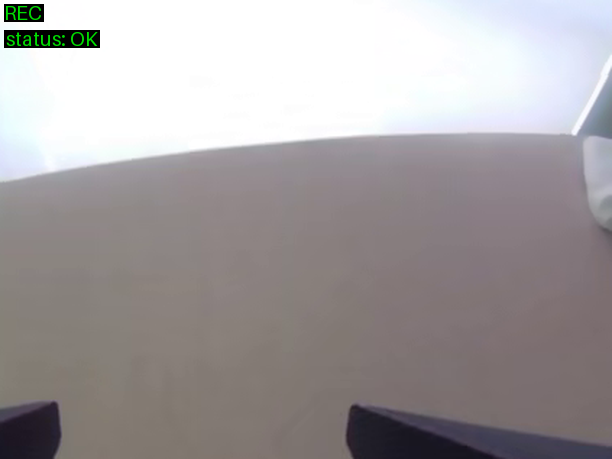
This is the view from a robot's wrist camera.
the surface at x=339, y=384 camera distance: 14.0 in
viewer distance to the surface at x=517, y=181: 24.5 in
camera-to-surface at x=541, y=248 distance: 21.0 in
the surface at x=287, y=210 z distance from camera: 18.7 in
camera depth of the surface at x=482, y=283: 18.4 in
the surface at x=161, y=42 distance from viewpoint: 24.6 in
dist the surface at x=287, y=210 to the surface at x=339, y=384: 7.2 in
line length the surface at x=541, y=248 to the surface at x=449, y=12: 17.6 in
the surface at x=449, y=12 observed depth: 30.3 in
